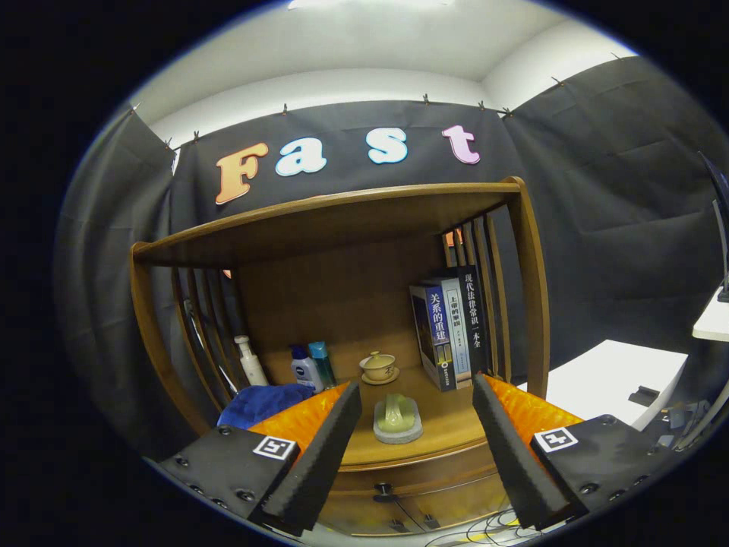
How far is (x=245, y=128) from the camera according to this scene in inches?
38.88

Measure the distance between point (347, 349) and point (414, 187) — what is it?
0.506 m

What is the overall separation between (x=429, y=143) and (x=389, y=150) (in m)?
0.211

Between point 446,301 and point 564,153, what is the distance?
51.08 inches

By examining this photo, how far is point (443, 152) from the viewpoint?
40.63 inches

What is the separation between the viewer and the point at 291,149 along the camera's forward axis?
98.7 centimetres

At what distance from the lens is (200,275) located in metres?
0.459

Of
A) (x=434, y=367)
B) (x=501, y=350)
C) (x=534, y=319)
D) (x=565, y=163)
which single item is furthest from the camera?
(x=565, y=163)

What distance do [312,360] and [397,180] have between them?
87.1cm

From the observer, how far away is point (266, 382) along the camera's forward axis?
523 millimetres

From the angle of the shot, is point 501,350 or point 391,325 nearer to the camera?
point 501,350

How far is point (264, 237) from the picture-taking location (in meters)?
0.369

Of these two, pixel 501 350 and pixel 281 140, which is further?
pixel 281 140

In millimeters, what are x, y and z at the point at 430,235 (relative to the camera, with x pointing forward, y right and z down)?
(635, 171, -118)

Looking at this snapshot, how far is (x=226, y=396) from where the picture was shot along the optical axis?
0.403 meters

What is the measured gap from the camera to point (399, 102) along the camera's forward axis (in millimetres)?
1042

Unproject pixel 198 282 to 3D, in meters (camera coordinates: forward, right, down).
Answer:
(0.452, -0.366, 0.016)

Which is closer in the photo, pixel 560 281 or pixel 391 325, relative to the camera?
pixel 391 325

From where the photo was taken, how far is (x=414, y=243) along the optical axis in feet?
2.129

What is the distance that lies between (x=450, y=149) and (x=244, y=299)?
1153mm

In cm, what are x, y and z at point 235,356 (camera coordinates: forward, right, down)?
(50.3, -31.6, 21.5)

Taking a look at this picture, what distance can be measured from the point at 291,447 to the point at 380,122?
133.2 centimetres

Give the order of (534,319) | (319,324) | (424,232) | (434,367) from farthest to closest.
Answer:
(319,324)
(424,232)
(434,367)
(534,319)
